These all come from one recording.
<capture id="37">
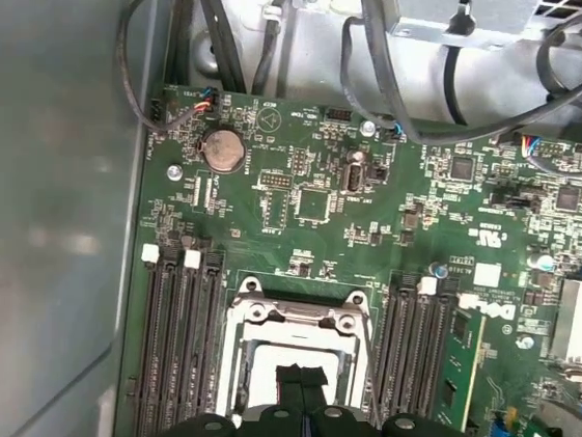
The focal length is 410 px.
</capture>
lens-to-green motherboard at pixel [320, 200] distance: 22 cm
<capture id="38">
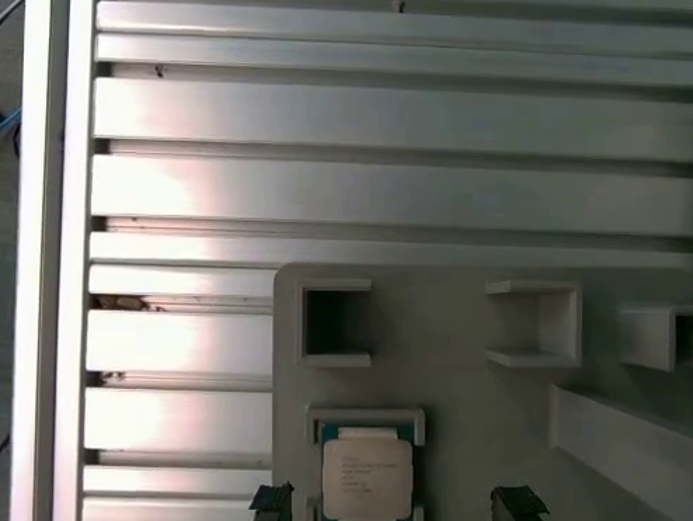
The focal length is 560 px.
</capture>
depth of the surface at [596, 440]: 23 cm
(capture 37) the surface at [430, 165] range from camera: 22 cm
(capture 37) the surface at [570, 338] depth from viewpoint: 21 cm
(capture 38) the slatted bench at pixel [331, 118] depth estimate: 29 cm
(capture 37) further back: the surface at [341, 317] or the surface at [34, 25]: The surface at [341, 317]
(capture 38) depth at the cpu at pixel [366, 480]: 26 cm
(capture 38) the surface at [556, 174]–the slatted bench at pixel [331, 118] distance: 12 cm
